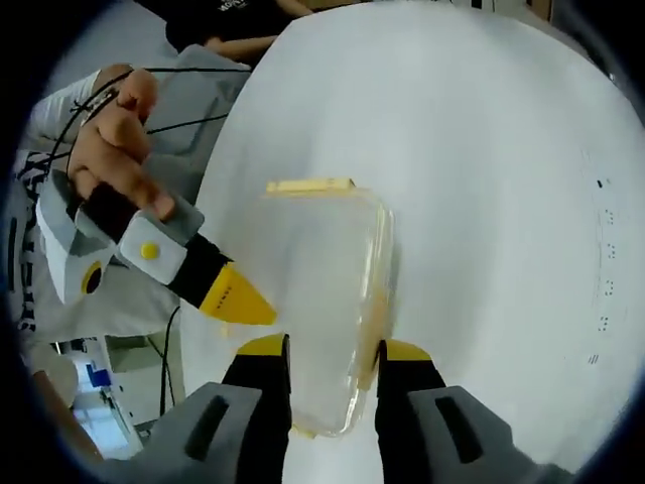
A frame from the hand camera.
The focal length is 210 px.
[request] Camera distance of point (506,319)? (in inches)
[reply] 5.3 inches.
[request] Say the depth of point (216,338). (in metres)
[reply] 0.249 metres.
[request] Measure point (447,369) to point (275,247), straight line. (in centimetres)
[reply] 21.3 centimetres.
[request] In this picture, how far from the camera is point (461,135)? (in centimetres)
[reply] 16.9 centimetres.
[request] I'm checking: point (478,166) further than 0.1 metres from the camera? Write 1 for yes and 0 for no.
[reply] 1
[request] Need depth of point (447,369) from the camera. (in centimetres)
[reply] 14.8 centimetres.
